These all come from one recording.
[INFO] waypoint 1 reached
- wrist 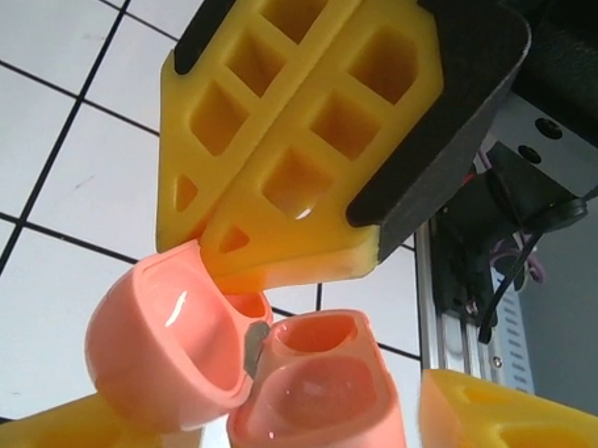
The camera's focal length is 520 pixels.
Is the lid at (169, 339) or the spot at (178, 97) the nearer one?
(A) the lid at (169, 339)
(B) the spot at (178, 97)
(A)
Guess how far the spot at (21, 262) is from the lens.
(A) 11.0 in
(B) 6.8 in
(A)
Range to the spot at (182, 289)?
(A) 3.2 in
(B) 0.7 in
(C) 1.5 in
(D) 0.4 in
(A)
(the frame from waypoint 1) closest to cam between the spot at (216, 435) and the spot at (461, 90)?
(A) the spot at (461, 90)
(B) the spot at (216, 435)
(A)
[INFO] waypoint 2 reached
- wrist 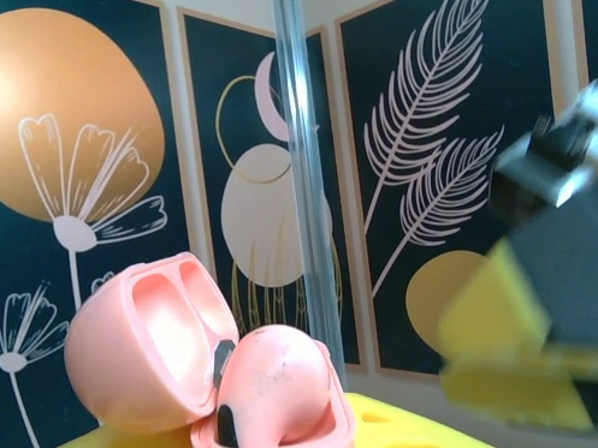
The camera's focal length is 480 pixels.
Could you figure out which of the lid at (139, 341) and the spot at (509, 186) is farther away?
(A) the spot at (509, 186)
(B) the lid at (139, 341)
(A)
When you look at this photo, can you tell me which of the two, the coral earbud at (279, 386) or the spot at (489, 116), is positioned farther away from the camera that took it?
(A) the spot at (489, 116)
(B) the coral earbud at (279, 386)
(A)
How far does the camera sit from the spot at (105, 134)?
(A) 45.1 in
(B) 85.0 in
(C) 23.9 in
(C)
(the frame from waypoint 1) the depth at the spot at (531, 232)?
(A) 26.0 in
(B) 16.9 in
(B)
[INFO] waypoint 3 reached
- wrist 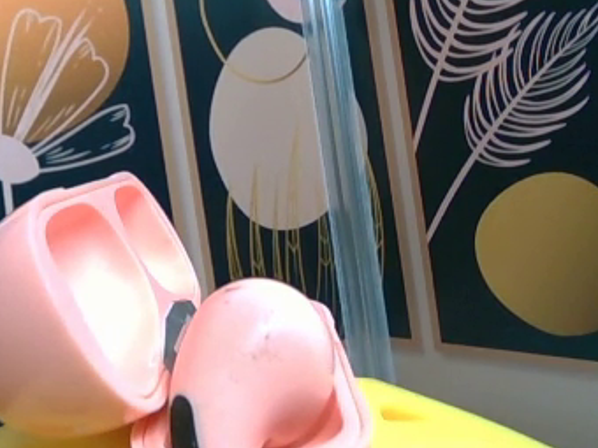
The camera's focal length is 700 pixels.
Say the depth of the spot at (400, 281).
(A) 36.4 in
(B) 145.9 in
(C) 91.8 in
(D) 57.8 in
(A)
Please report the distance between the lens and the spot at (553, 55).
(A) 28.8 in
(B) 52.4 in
(A)
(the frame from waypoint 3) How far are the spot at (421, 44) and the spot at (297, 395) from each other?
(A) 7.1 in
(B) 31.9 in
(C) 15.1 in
(B)
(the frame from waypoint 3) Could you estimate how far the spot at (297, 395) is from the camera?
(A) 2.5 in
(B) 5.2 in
(A)
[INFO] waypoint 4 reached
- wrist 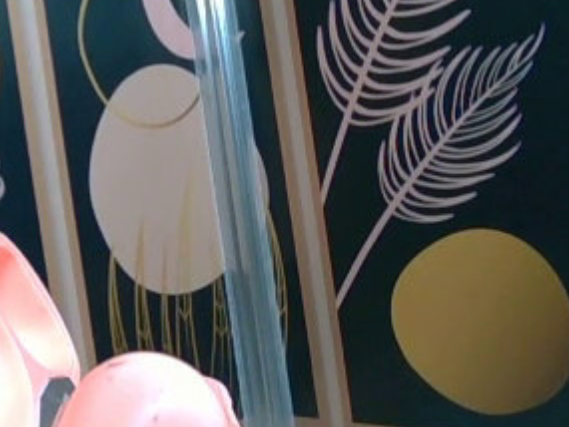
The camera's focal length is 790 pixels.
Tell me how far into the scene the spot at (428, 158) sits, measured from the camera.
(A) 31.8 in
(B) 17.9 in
(A)
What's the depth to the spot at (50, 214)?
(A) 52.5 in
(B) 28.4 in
(B)
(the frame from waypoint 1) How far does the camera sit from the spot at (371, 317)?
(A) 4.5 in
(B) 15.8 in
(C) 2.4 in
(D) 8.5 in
(B)
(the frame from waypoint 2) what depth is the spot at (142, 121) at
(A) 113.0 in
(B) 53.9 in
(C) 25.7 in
(C)
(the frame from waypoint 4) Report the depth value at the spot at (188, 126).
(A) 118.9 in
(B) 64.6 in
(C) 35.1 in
(C)
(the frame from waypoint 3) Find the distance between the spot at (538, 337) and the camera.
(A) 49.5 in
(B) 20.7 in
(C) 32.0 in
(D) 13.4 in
(C)
